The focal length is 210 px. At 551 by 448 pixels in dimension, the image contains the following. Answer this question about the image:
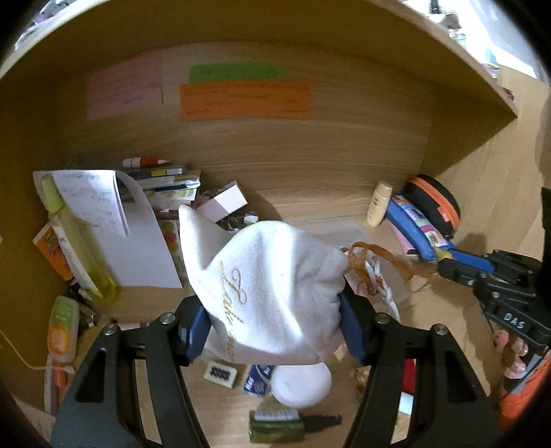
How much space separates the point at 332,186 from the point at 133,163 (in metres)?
0.371

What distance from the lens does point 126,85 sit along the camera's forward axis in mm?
211

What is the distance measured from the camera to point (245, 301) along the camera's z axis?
0.275 feet

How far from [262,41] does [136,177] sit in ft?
0.901

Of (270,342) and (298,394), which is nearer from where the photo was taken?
(270,342)

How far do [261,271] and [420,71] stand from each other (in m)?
0.436

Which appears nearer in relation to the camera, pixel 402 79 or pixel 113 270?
pixel 113 270

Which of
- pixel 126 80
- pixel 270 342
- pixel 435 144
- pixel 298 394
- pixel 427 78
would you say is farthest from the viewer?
pixel 435 144

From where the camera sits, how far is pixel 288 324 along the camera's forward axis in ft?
0.280

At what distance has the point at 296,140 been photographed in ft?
1.118

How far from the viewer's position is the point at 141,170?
26.9 cm

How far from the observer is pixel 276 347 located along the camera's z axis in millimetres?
83

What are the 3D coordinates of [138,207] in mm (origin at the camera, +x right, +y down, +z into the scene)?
(-152, -17, 198)

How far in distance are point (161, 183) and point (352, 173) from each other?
13.73 inches

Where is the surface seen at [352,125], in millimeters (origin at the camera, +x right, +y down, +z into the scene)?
(140, -179, 341)

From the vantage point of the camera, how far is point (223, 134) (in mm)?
307

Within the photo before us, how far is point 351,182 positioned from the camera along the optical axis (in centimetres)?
41.7
